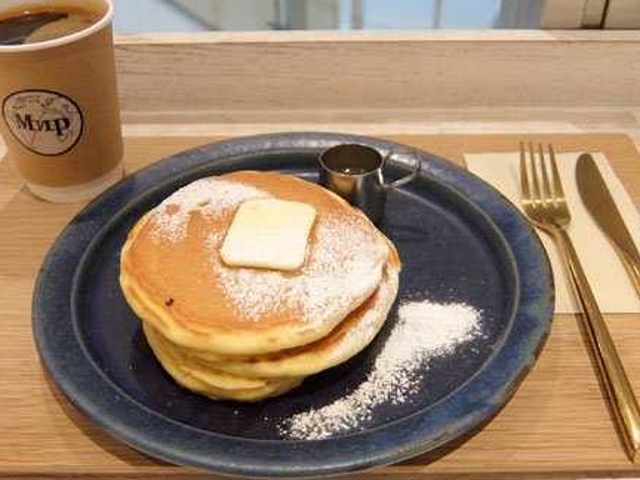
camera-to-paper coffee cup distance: 0.451 m
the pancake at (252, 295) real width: 0.120 m
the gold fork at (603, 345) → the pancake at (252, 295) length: 0.162 m
